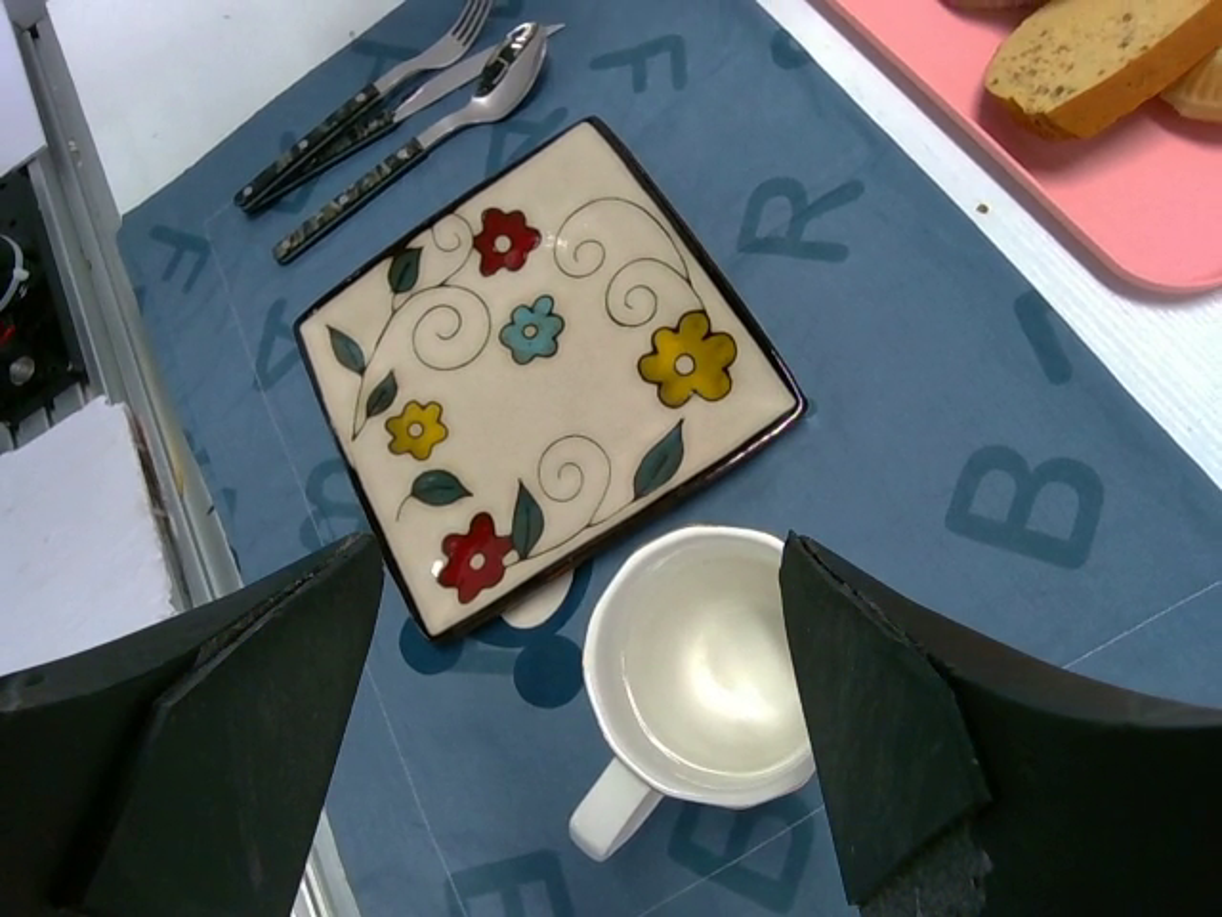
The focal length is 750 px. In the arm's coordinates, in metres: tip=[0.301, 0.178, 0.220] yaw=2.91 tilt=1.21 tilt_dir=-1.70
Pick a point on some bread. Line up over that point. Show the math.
Bread: at (1083, 62)
Going straight down, the gripper lands at: (672, 616)
Offset right in the picture ~ 0.175 m
Offset up in the picture ~ 0.234 m
Picture right, in the arm's axes = (cos(yaw), sin(yaw)) = (cos(2.91), sin(2.91)) = (-0.973, 0.230)
Picture up, in the arm's axes = (-sin(yaw), cos(yaw)) = (-0.230, -0.973)
Move = offset right * picture right + offset up * picture up = 0.175 * (-0.973, 0.230) + 0.234 * (-0.230, -0.973) = (-0.224, -0.187) m
New position = tip + move = (0.301, 0.178) + (-0.224, -0.187) = (0.077, -0.009) m
Length of the move = sqrt((-0.224)**2 + (-0.187)**2) = 0.292 m
Lined up to begin with (within 0.02 m)? 0.292 >= 0.02, so no
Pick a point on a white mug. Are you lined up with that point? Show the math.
White mug: at (684, 660)
Going straight down, the gripper lands at: (672, 616)
Offset right in the picture ~ 0.002 m
Offset up in the picture ~ -0.014 m
Picture right, in the arm's axes = (cos(yaw), sin(yaw)) = (cos(2.91), sin(2.91)) = (-0.973, 0.230)
Picture up, in the arm's axes = (-sin(yaw), cos(yaw)) = (-0.230, -0.973)
Move = offset right * picture right + offset up * picture up = 0.002 * (-0.973, 0.230) + (-0.014) * (-0.230, -0.973) = (0.001, 0.014) m
New position = tip + move = (0.301, 0.178) + (0.001, 0.014) = (0.302, 0.192) m
Length of the move = sqrt(0.001**2 + 0.014**2) = 0.014 m
Lined up (within 0.02 m)? 0.014 < 0.02, so yes
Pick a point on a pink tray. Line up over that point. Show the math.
Pink tray: at (1135, 190)
Going straight down, the gripper lands at: (672, 616)
Offset right in the picture ~ 0.202 m
Offset up in the picture ~ 0.197 m
Picture right, in the arm's axes = (cos(yaw), sin(yaw)) = (cos(2.91), sin(2.91)) = (-0.973, 0.230)
Picture up, in the arm's axes = (-sin(yaw), cos(yaw)) = (-0.230, -0.973)
Move = offset right * picture right + offset up * picture up = 0.202 * (-0.973, 0.230) + 0.197 * (-0.230, -0.973) = (-0.242, -0.145) m
New position = tip + move = (0.301, 0.178) + (-0.242, -0.145) = (0.059, 0.033) m
Length of the move = sqrt((-0.242)**2 + (-0.145)**2) = 0.282 m
Lined up to begin with (within 0.02 m)? 0.282 >= 0.02, so no
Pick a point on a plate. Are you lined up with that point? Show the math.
Plate: at (545, 367)
Going straight down, the gripper lands at: (672, 616)
Offset right in the picture ~ -0.077 m
Offset up in the picture ~ 0.137 m
Picture right, in the arm's axes = (cos(yaw), sin(yaw)) = (cos(2.91), sin(2.91)) = (-0.973, 0.230)
Picture up, in the arm's axes = (-sin(yaw), cos(yaw)) = (-0.230, -0.973)
Move = offset right * picture right + offset up * picture up = -0.077 * (-0.973, 0.230) + 0.137 * (-0.230, -0.973) = (0.043, -0.151) m
New position = tip + move = (0.301, 0.178) + (0.043, -0.151) = (0.344, 0.027) m
Length of the move = sqrt(0.043**2 + (-0.151)**2) = 0.157 m
Lined up (within 0.02 m)? 0.157 >= 0.02, so no
